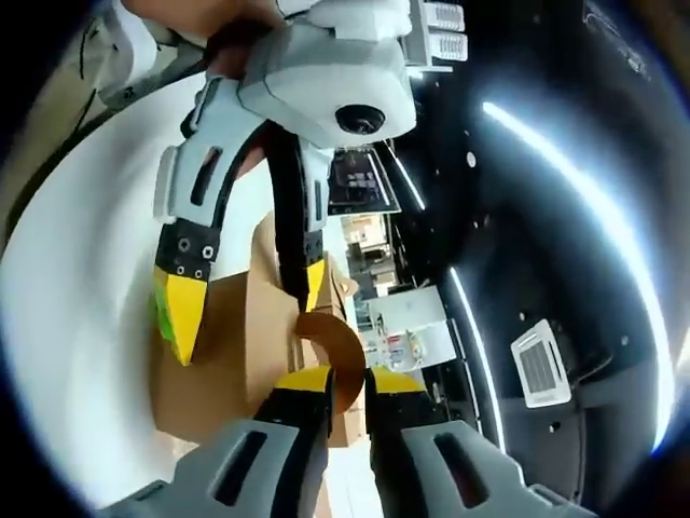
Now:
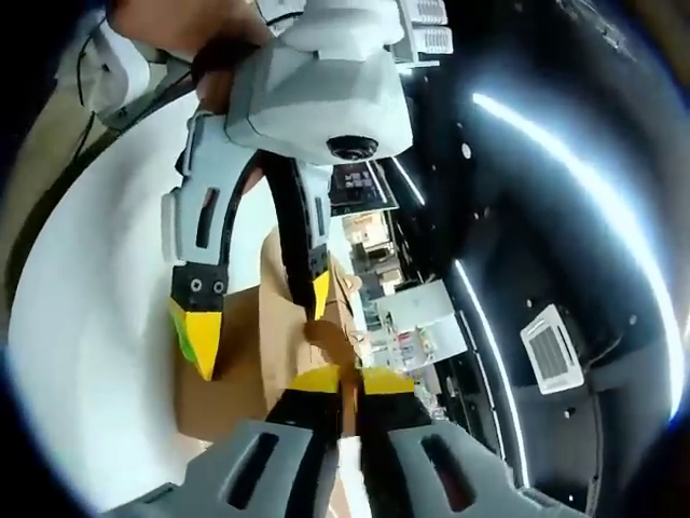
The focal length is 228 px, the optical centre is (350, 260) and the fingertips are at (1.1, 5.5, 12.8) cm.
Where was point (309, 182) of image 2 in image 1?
[310, 164]
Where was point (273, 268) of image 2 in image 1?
[265, 254]
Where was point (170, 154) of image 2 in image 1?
[172, 129]
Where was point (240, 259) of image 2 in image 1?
[231, 242]
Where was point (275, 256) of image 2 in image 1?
[268, 241]
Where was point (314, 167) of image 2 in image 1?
[315, 150]
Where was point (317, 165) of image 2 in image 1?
[319, 148]
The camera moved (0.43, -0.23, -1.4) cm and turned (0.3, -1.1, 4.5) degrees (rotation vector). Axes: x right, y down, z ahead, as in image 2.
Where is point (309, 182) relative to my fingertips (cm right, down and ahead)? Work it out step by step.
Match in image 1: (310, 164)
Lens distortion: too large to triangulate
Depth ~ 13.9 cm
Right of the camera ~ -2.6 cm
Down from the camera ~ -5.0 cm
Offset = (right, down, depth) - fingertips = (-2.6, -5.0, 13.9) - (1.1, 5.5, 12.8) = (-3.7, -10.5, 1.1) cm
Between the fingers? no
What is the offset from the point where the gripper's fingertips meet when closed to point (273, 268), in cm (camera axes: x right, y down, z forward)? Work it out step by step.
Match in image 1: (265, 254)
Lens distortion: small
Corrected for the turn = (265, 254) rotated by (-0.3, 1.1, -4.5) degrees = (270, 262)
Parallax in y = 262 - 268 = -6 px, too small to triangulate
Depth ~ 15.7 cm
Right of the camera ~ -5.5 cm
Down from the camera ~ 0.5 cm
Offset = (right, down, depth) - fingertips = (-5.5, 0.5, 15.7) - (1.1, 5.5, 12.8) = (-6.6, -5.0, 2.9) cm
Between the fingers? no
